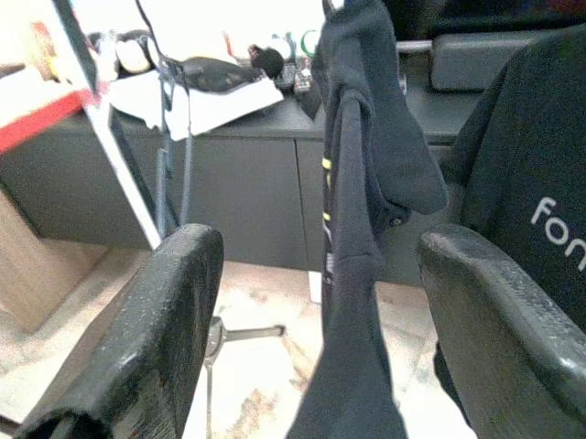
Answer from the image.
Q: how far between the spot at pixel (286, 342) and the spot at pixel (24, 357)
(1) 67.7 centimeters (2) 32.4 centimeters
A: (1)
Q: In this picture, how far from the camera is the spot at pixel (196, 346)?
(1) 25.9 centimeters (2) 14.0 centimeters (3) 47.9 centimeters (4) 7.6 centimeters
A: (4)
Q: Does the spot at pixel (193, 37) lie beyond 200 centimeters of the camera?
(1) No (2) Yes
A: (1)
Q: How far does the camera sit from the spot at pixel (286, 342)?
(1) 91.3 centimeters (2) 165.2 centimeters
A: (1)
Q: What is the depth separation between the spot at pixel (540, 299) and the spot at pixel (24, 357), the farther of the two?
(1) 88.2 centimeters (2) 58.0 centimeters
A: (1)
